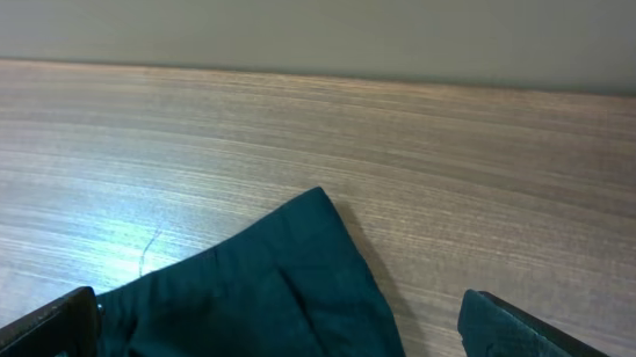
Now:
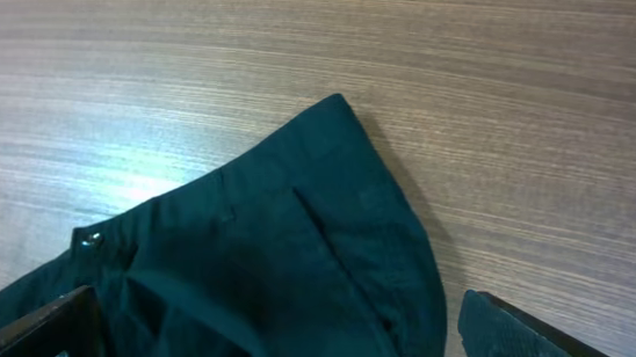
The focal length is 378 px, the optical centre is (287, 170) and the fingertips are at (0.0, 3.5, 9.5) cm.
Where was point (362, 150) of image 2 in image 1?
[339, 235]
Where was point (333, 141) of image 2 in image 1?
[315, 227]
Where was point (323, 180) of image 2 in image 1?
[304, 261]
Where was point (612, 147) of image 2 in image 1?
[544, 239]
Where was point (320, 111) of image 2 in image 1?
[305, 201]
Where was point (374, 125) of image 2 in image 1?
[349, 213]
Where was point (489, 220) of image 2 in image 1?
[446, 300]
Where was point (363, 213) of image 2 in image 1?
[339, 292]
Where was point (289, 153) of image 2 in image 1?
[277, 236]
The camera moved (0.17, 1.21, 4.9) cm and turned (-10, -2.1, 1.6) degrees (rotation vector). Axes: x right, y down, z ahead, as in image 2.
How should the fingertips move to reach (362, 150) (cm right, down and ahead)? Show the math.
Match in image 1: (339, 235)
Lens distortion: small
Corrected for the turn = (339, 235) rotated by (10, 2.1, -1.6) degrees = (353, 167)
Disparity in y = 167 - 150 = 17 px
Pixels from centre = 167 - 170 = -3 px
Depth = (focal length * move down - pixels from centre * move ahead) / disparity = (378 * 1.21 - (-3) * 4.9) / 17 = (457.38 - (-14.7)) / 17 = 472.08 / 17 = 27.8 cm
Right of the camera = (x - centre x) * depth / focal length = (362 - 287) * 27.8 / 378 = 5.5 cm
Down from the camera = (y - centre y) * depth / focal length = (150 - 170) * 27.8 / 378 = -1.5 cm
Offset = (right, down, depth) - fingertips = (5.5, -1.5, 27.8) - (0.0, 3.5, 9.5) = (5.5, -5.0, 18.3) cm
Would closing now pinch that exact spot? no
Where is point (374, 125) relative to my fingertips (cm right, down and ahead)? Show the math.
Match in image 1: (349, 213)
Lens distortion: small
Corrected for the turn = (349, 213) rotated by (10, 2.1, -1.6) degrees = (363, 145)
Disparity in y = 145 - 125 = 20 px
Pixels from centre = 145 - 170 = -25 px
Depth = (focal length * move down - pixels from centre * move ahead) / disparity = (378 * 1.21 - (-25) * 4.9) / 20 = (457.38 - (-122.5)) / 20 = 579.88 / 20 = 29.0 cm
Right of the camera = (x - centre x) * depth / focal length = (374 - 287) * 29.0 / 378 = 6.7 cm
Down from the camera = (y - centre y) * depth / focal length = (125 - 170) * 29.0 / 378 = -3.5 cm
Offset = (right, down, depth) - fingertips = (6.7, -3.5, 29.0) - (0.0, 3.5, 9.5) = (6.7, -7.0, 19.5) cm
Would closing now pinch that exact spot? no
